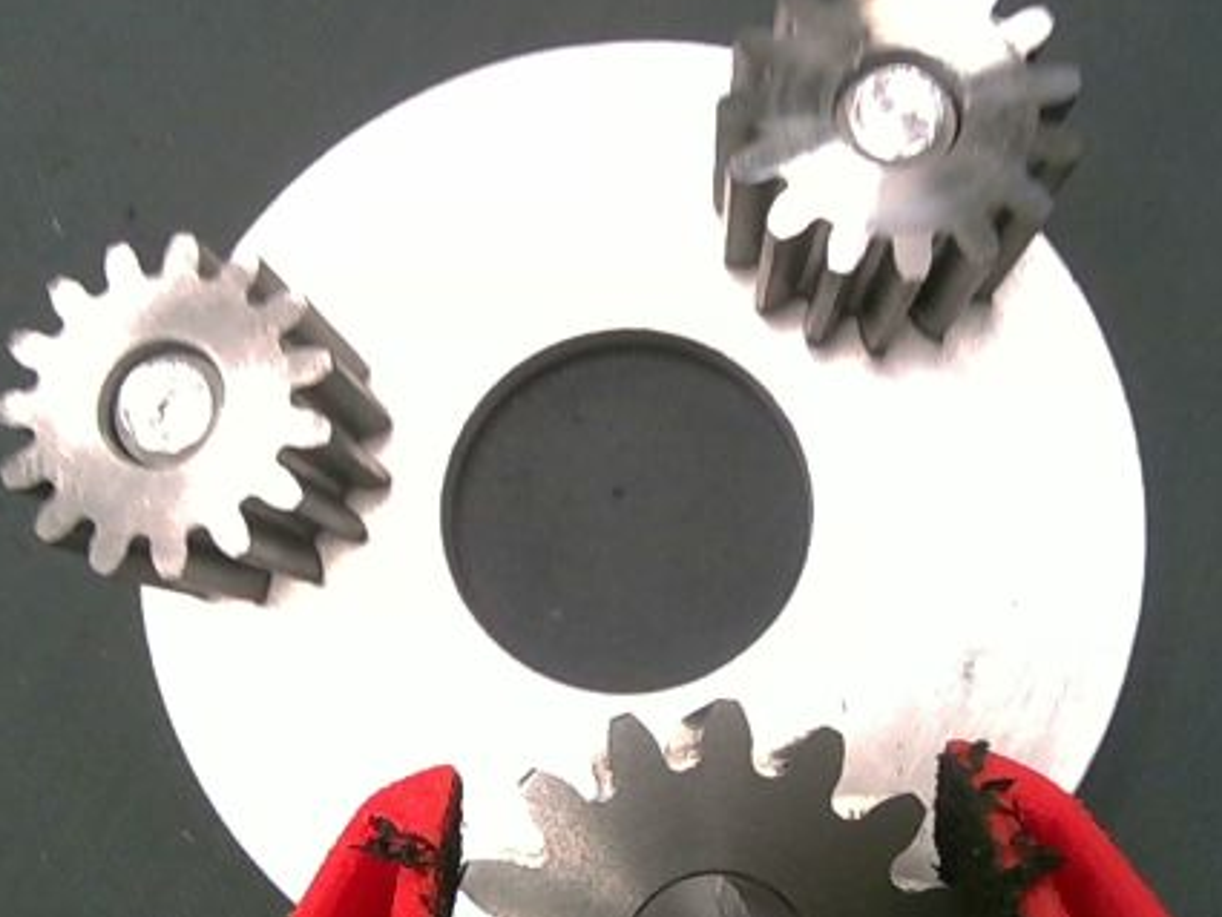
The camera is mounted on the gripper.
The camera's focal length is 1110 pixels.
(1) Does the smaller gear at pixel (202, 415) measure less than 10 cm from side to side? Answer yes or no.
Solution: Yes.
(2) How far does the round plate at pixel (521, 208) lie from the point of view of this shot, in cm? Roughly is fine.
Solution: Approx. 16 cm.
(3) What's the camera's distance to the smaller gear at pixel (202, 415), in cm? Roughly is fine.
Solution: Approx. 13 cm.
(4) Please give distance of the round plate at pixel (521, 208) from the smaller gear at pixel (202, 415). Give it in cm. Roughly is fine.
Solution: Approx. 6 cm.
